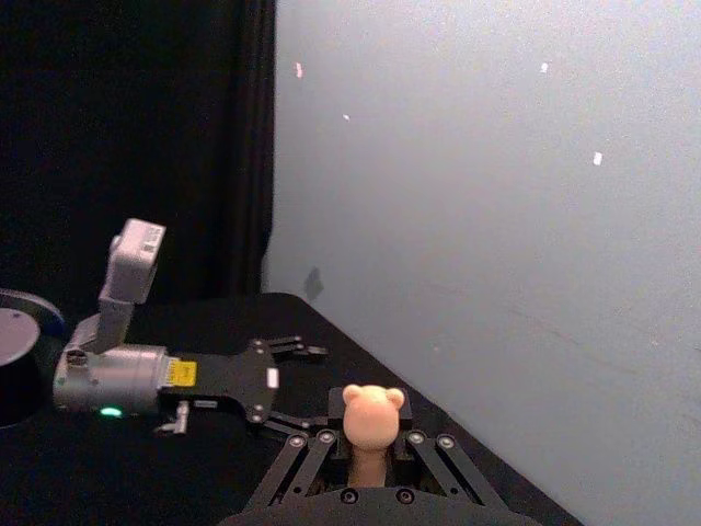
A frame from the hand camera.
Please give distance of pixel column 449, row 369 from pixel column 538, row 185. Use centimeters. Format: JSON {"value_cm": 27.0}
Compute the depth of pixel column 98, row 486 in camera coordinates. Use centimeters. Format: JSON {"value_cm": 40.7}
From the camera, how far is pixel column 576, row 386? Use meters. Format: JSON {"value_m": 0.446}
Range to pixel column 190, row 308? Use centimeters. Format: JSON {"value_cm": 80.4}
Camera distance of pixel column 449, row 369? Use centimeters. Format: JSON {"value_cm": 59.0}
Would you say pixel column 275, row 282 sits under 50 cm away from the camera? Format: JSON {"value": false}
